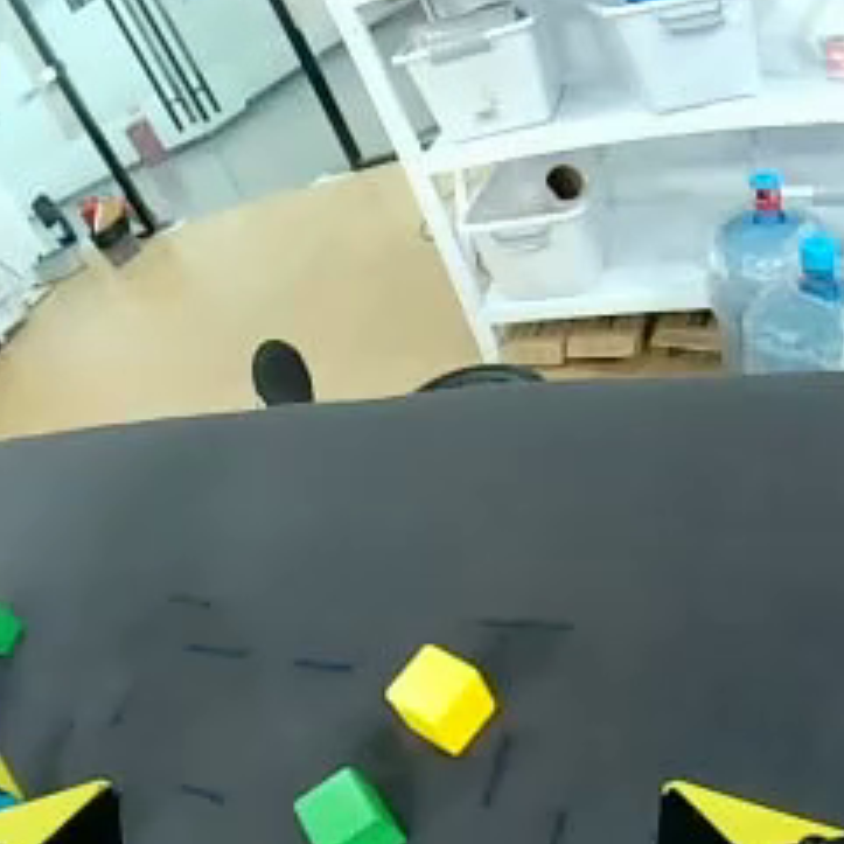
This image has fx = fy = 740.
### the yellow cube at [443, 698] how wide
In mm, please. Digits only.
40

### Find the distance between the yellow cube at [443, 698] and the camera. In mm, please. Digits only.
298

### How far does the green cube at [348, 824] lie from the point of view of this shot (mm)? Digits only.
275

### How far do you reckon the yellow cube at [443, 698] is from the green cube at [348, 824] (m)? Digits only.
0.06

